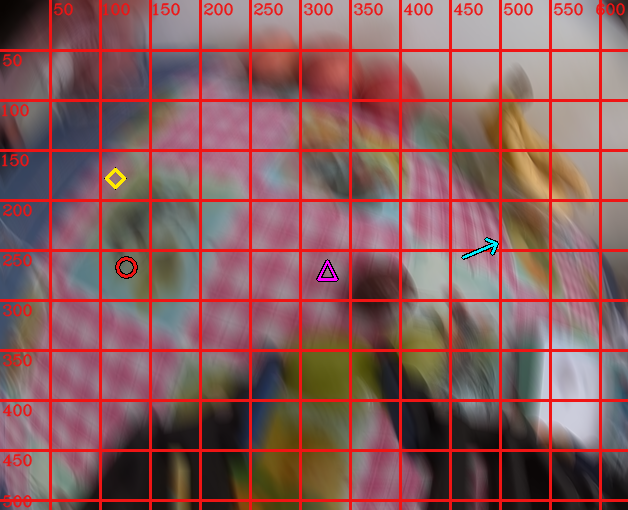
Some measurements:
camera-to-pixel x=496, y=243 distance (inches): 8.6
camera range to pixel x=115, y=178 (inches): 7.0
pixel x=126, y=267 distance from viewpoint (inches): 5.8
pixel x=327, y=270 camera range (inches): 6.8
